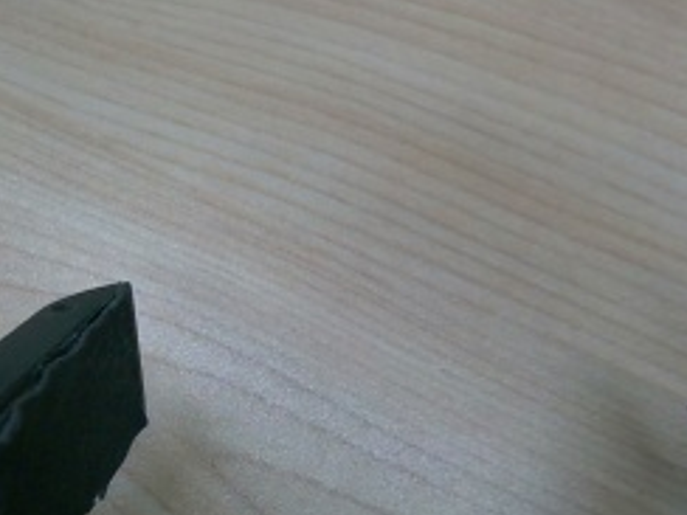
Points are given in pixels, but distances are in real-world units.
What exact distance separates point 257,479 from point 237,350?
0.92 inches

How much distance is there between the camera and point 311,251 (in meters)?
0.12

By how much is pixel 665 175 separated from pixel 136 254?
0.372 feet

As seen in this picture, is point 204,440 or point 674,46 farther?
point 674,46

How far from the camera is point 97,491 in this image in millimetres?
75

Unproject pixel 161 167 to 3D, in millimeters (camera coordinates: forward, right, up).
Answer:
(134, -39, 19)

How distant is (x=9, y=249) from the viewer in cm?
12.4

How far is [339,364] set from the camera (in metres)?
0.11

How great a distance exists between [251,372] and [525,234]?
61 millimetres

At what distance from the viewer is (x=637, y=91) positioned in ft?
0.47

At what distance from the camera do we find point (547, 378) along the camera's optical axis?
10.9cm

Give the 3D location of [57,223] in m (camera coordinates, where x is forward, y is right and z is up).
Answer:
(0.127, -0.058, 0.007)

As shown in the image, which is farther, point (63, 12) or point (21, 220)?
point (63, 12)

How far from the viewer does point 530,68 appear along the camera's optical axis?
14.8cm

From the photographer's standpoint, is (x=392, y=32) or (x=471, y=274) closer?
(x=471, y=274)

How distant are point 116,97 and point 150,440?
3.20 inches

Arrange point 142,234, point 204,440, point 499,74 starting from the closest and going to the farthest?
point 204,440 < point 142,234 < point 499,74

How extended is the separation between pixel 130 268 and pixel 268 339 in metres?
0.03

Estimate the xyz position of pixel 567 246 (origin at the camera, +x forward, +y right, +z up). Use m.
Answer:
(0.123, 0.046, 0.002)

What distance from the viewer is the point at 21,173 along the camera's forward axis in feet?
0.44

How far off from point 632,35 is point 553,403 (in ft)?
0.33

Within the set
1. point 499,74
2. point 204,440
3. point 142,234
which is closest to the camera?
point 204,440

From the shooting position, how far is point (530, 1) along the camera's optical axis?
16.0cm
